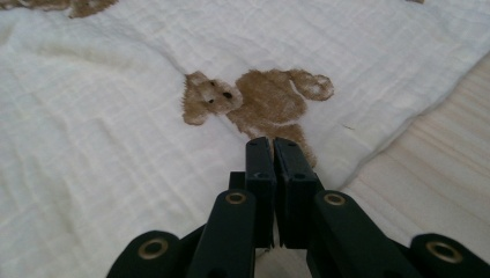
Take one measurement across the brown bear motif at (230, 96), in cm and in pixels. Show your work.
Real span ≈ 6.5 cm
Edge pixels: (185, 84), (300, 116)
Span in pixels = sqrt((300 - 185)^2 + (116 - 84)^2) = 119 px
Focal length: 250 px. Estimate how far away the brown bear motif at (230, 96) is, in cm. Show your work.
Distance from the camera = focal length * real span / span in pixels = 250 * 6.5 / 119 = 13.7 cm
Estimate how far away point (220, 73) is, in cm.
14.2
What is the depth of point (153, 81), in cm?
14.2
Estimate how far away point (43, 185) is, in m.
0.118
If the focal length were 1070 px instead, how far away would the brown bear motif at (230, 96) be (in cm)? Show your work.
Distance from the camera = focal length * real span / span in pixels = 1070 * 6.5 / 119 = 58.4 cm
